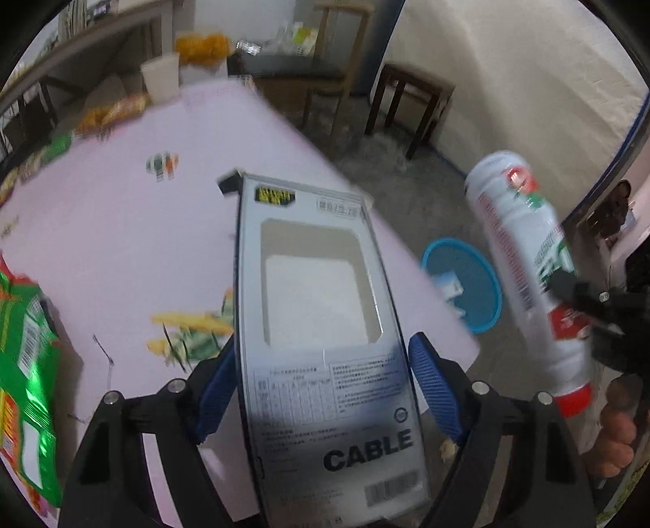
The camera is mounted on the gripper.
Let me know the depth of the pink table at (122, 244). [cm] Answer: The camera is 15.3 cm from the pink table at (122, 244).
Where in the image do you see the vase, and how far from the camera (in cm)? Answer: I can't tell, because I don't see any vase.
